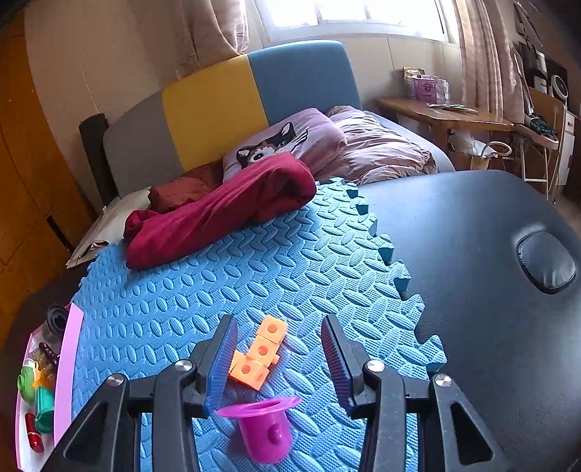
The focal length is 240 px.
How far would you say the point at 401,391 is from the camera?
2.32 inches

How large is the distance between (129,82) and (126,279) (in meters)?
1.144

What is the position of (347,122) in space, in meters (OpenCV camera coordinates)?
(0.160, -0.318, 0.589)

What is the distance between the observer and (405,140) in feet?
1.565

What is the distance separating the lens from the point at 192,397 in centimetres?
5.7

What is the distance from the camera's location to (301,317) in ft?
0.681

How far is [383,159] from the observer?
446 mm

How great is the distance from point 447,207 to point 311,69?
28.96 inches

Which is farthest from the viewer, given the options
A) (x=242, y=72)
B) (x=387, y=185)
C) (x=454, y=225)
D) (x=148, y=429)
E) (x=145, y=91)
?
(x=145, y=91)

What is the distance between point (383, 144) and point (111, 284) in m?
0.616

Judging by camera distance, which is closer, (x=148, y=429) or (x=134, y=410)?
(x=134, y=410)

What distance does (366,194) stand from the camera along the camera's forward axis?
0.376 meters

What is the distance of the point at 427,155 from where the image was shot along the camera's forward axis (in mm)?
433

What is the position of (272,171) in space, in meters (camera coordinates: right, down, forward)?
(-0.022, -0.081, 0.287)

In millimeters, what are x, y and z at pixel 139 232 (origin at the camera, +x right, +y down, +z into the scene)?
(-268, -12, 358)

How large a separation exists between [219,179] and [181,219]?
48.2 cm

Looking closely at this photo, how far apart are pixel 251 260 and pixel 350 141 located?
1.300ft

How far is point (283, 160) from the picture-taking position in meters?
0.311

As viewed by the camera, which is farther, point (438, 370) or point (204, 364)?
point (438, 370)

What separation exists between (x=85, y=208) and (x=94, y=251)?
0.995 m

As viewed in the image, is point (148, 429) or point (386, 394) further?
point (148, 429)

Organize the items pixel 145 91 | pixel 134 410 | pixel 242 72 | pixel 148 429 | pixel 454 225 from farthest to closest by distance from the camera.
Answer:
pixel 145 91 > pixel 242 72 > pixel 454 225 > pixel 148 429 > pixel 134 410

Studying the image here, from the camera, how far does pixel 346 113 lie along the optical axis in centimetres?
70.9
